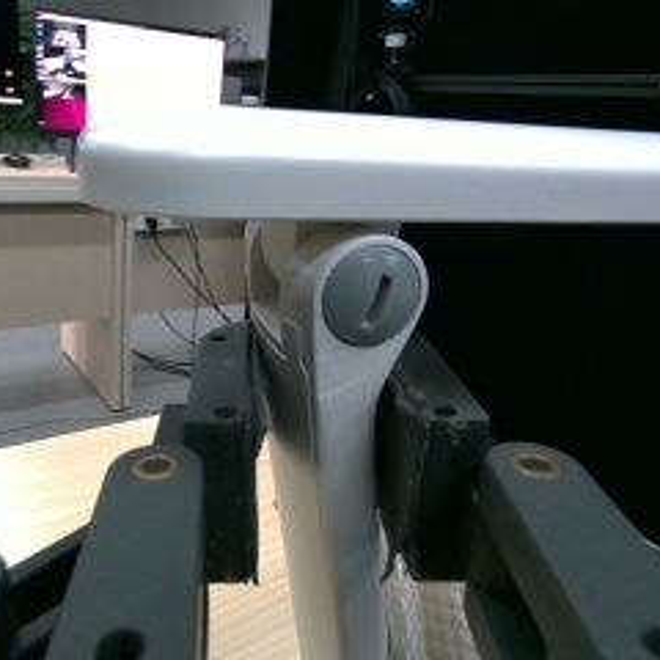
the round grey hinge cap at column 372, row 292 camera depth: 75 mm
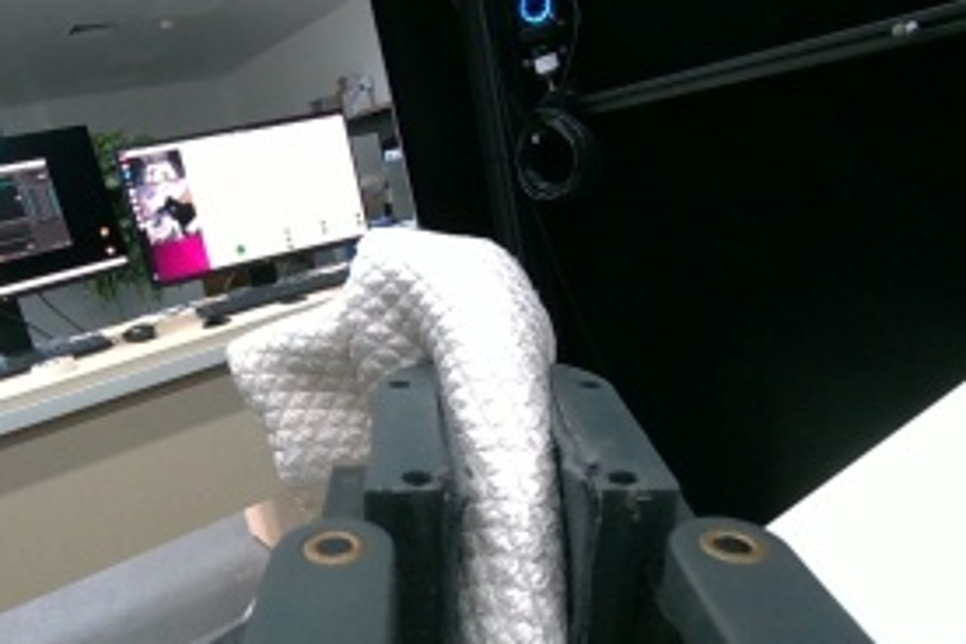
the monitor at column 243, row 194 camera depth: 1980 mm
